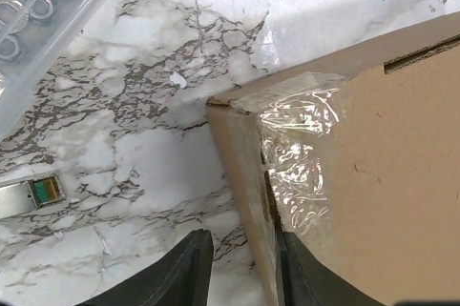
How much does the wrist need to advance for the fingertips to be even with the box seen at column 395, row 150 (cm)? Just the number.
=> 4.2
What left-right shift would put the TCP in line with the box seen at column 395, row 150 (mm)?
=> 68 right
